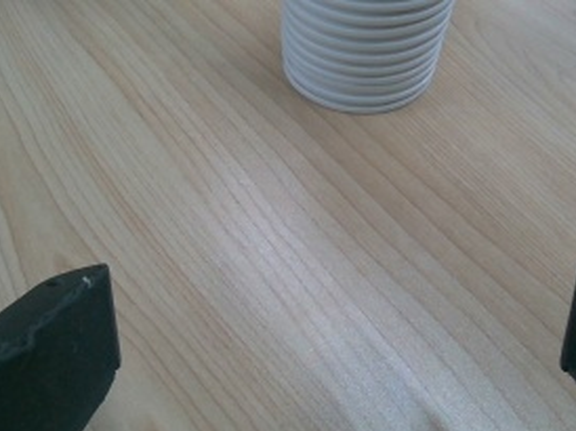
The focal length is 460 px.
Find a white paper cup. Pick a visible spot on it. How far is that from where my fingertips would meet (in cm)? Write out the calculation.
Where the fingertips would meet: at (333, 278), depth: about 11.2 cm
White paper cup: at (362, 45), depth: about 17.5 cm
Ahead = object depth - fingertip depth = 17.5 - 11.2 = 6.3 cm
Right of the fingertips: about 1.6 cm
Down from the fingertips: about -8.6 cm
Total distance = sqrt(ahead^2 + right^2 + down^2) = sqrt(6.3^2 + 1.6^2 + (-8.6)^2) = 10.8 cm
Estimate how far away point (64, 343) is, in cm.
7.0
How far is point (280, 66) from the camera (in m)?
0.222
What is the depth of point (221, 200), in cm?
17.8
